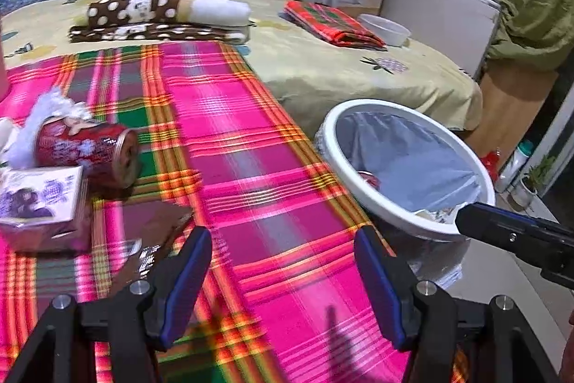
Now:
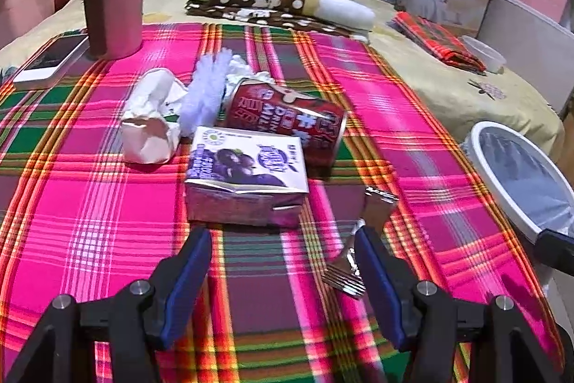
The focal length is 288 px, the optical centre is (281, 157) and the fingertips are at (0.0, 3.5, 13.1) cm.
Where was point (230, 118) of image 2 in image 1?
[37, 157]
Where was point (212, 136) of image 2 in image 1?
[15, 179]
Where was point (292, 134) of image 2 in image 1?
[77, 164]
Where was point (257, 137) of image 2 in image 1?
[47, 173]
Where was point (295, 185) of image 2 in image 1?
[62, 214]
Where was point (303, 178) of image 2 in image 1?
[70, 206]
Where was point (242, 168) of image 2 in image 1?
[29, 205]
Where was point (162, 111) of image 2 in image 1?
out of view
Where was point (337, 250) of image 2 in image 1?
[119, 271]
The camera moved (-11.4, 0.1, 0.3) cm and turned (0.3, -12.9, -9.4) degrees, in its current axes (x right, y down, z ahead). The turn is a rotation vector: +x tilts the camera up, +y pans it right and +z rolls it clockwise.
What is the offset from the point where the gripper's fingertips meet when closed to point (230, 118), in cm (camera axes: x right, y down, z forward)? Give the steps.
Match in image 1: (37, 157)
Lens distortion: too large to triangulate
Depth ~ 20.5 cm
Right of the camera = (x - centre x) * depth / focal length = (230 - 281) * 20.5 / 288 = -3.6 cm
Down from the camera = (y - centre y) * depth / focal length = (118 - 157) * 20.5 / 288 = -2.8 cm
Offset = (right, down, depth) - fingertips = (-3.6, -2.8, 20.5) - (0.0, 3.5, 13.1) = (-3.6, -6.3, 7.4) cm
Between the fingers? no
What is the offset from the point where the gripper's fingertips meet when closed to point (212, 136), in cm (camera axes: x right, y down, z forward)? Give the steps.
Match in image 1: (15, 179)
Lens distortion: too large to triangulate
Depth ~ 17.7 cm
Right of the camera ~ -4.4 cm
Down from the camera ~ -1.3 cm
Offset = (right, down, depth) - fingertips = (-4.4, -1.3, 17.7) - (0.0, 3.5, 13.1) = (-4.4, -4.8, 4.6) cm
Between the fingers? no
